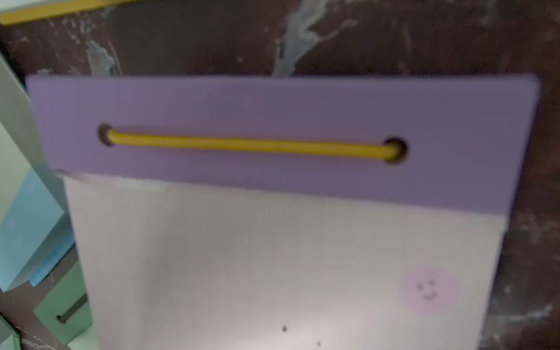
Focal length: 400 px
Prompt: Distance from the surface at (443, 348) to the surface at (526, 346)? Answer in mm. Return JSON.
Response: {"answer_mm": 26}

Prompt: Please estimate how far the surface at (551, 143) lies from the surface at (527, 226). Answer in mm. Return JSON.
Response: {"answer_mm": 15}

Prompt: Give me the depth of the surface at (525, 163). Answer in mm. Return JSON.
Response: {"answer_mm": 75}

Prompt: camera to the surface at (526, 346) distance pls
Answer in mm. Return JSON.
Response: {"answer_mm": 84}

